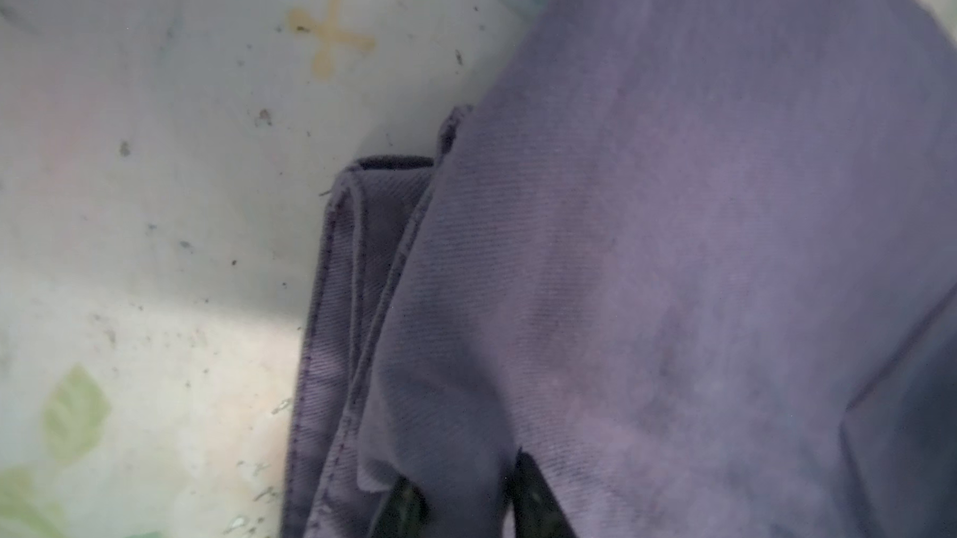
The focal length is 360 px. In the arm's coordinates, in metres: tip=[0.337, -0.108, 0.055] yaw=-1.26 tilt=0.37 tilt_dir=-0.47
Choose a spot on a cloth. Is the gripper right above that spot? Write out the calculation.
Cloth: pixel (681, 281)
Going straight down, the gripper lands at: (471, 453)
Error right in the picture ≈ 0.072 m
Error up in the picture ≈ 0.036 m
Picture right, in the arm's axes = (cos(yaw), sin(yaw)) = (cos(-1.26), sin(-1.26)) = (0.306, -0.952)
Picture up, in the arm's axes = (-sin(yaw), cos(yaw)) = (0.952, 0.306)
Move = error right × picture right + error up × picture up = 0.072 × (0.306, -0.952) + 0.036 × (0.952, 0.306) = (0.056, -0.058) m
Target = tip + move = (0.337, -0.108) + (0.056, -0.058) = (0.393, -0.166) m
Distance to move = √(0.056² + (-0.058)²) = 0.081 m
Lined up (within 0.02 m)? 0.081 ≥ 0.02, so no
